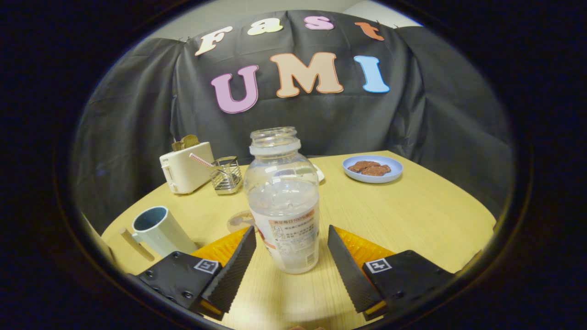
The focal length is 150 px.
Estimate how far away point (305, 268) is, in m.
0.140
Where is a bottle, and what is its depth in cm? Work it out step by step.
Location: (280, 175)
Opposite edges: (248, 200), (318, 199)
Apparent span = sqrt((318 - 248)^2 + (200 - 199)^2) = 70 px
Physical span ≈ 5.4 cm
Distance from the camera = focal length * physical span / apparent span = 150 * 5.4 / 70 = 11.6 cm
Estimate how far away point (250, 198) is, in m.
0.111
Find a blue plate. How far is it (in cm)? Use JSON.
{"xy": [384, 161], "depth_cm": 43.9}
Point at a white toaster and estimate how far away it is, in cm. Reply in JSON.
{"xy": [186, 173], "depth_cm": 39.4}
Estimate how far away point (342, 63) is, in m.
0.566
